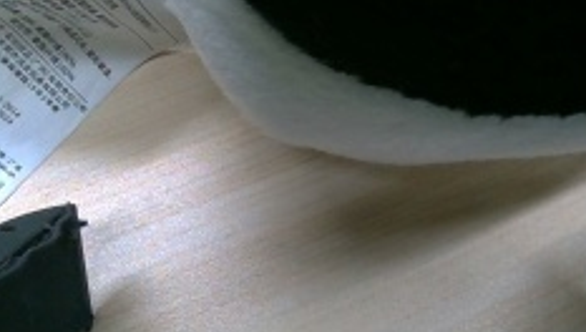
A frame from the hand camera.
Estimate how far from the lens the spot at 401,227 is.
Around 10.5 cm.
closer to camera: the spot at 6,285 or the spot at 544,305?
The spot at 6,285.
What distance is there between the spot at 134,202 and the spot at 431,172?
Around 6.0 cm.
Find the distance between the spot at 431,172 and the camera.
Around 11.0 cm.
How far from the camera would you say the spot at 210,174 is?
Around 11.1 cm.
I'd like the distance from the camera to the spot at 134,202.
Around 10.8 cm.
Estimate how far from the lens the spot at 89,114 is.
Around 11.8 cm.
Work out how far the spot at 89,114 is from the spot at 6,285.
Around 5.9 cm.
